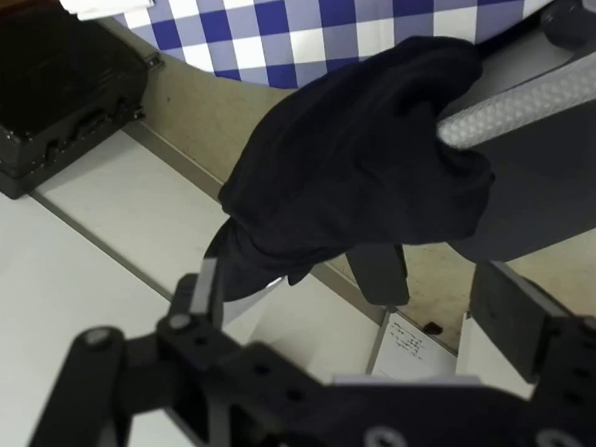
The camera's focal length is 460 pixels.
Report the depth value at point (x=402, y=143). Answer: Around 24 centimetres.
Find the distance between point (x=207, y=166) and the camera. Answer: Point (x=207, y=166) sits about 177 centimetres away.
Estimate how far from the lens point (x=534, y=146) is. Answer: Roughly 83 centimetres.
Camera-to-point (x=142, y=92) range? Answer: It's roughly 165 centimetres from the lens.
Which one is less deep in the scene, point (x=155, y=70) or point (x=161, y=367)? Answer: Looks like point (x=161, y=367).
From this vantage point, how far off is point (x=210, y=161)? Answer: Maybe 175 centimetres.
